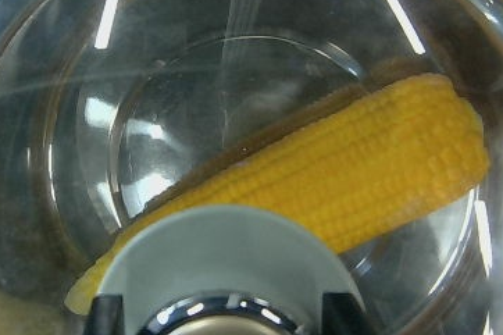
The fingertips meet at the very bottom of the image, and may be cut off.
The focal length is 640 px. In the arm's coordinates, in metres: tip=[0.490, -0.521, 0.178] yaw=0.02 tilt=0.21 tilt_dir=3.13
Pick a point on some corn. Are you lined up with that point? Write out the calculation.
Corn: at (373, 167)
Where the gripper would land: (222, 329)
Error right in the image ≈ 0.043 m
Error up in the image ≈ 0.026 m
Image right, in the arm's axes = (cos(yaw), sin(yaw)) = (cos(0.02), sin(0.02)) = (1.000, 0.020)
Image up, in the arm's axes = (-sin(yaw), cos(yaw)) = (-0.020, 1.000)
Move = error right · image right + error up · image up = 0.043 · (1.000, 0.020) + 0.026 · (-0.020, 1.000) = (0.042, 0.027) m
Goal = tip + move = (0.490, -0.521) + (0.042, 0.027) = (0.532, -0.494) m
Distance to move = √(0.042² + 0.027²) = 0.050 m
Lined up (within 0.02 m)? 0.050 ≥ 0.02, so no
